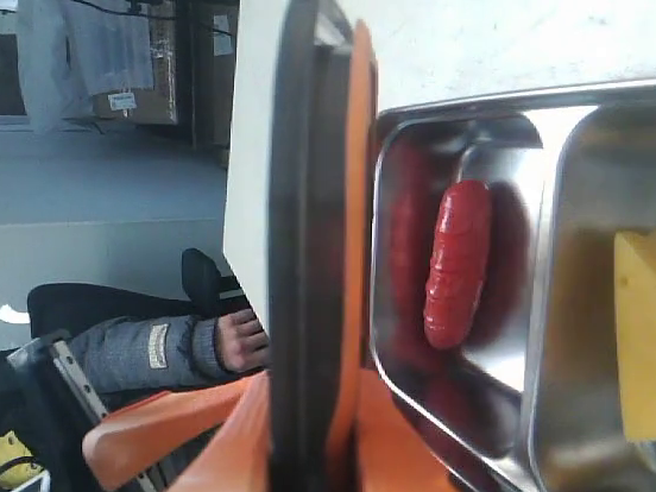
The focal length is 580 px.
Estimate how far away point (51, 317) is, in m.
1.30
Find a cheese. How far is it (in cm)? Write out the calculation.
Location: (653, 264)
Edge pixels: (653, 232), (653, 440)
Apparent size = 440 - 232 = 208 px
Physical size: about 7.0 cm
Depth = focal length * physical size / apparent size = 580 * 7.0 / 208 = 19.5 cm
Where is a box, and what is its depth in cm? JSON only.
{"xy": [136, 106], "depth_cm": 182.4}
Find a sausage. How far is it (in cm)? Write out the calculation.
Location: (462, 225)
Edge pixels: (444, 348), (470, 181)
Apparent size = sqrt((470 - 444)^2 + (348 - 181)^2) = 169 px
Physical size: about 9.0 cm
Depth = focal length * physical size / apparent size = 580 * 9.0 / 169 = 30.9 cm
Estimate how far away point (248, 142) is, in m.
0.74
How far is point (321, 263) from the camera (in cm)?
7.9
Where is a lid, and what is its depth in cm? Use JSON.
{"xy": [320, 187], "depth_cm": 7.7}
